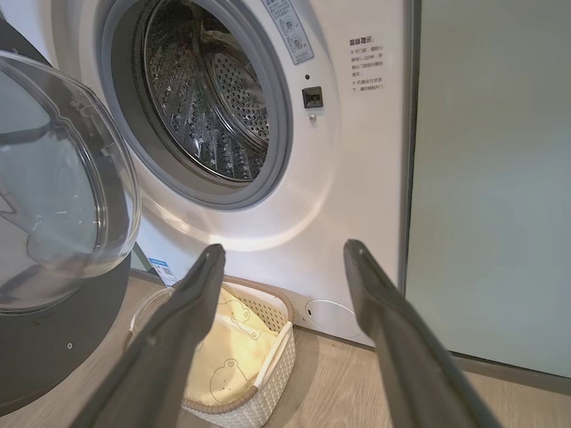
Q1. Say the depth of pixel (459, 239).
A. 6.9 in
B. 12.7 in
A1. B

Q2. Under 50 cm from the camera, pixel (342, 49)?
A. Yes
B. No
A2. A

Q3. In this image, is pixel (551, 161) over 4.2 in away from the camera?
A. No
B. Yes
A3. B

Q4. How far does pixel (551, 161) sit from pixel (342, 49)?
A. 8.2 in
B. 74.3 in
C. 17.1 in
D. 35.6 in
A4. A

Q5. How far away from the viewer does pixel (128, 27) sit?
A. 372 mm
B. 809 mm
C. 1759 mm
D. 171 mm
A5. A

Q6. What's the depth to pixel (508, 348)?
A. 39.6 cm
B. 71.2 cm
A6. A

